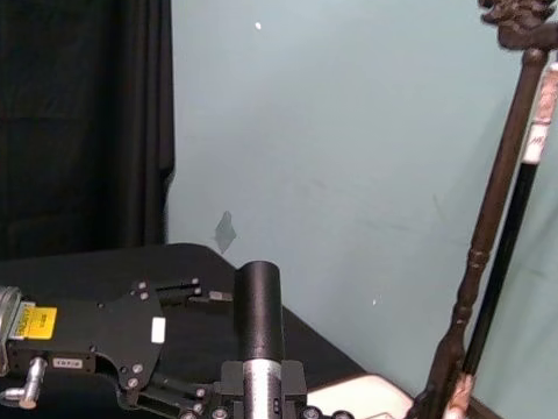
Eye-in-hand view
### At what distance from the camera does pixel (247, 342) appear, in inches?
6.3in

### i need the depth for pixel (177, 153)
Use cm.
89.7cm

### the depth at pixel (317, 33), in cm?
56.5cm

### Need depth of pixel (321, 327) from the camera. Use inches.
23.1in

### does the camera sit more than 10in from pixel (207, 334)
yes

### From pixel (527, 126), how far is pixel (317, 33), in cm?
34.7cm

